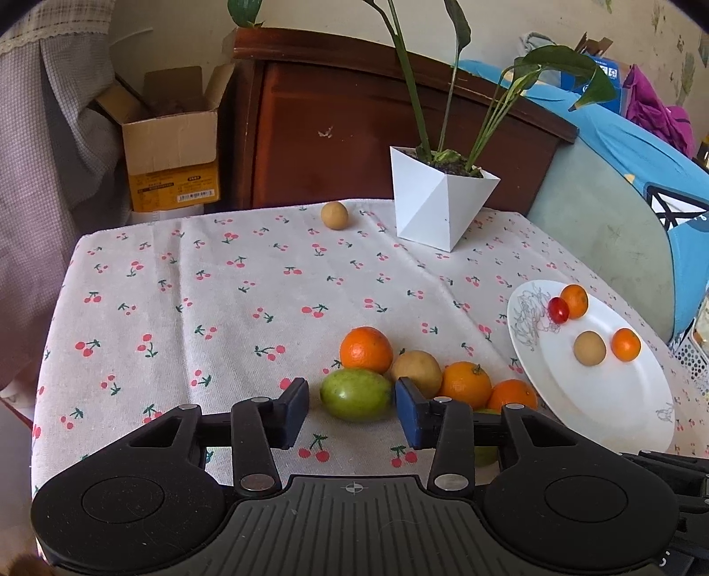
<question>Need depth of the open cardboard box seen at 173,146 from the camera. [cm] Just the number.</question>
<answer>32.7</answer>
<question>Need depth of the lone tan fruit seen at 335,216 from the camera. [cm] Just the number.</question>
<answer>30.2</answer>
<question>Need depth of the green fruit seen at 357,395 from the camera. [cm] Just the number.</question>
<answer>15.2</answer>
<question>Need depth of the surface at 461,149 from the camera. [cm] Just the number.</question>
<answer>35.8</answer>
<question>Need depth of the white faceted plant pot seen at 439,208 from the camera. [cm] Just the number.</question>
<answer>28.6</answer>
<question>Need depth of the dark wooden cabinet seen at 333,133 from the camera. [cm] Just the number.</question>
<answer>28.7</answer>
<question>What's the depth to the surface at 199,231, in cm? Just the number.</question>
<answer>25.7</answer>
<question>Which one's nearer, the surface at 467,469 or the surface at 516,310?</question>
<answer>surface at 467,469</answer>
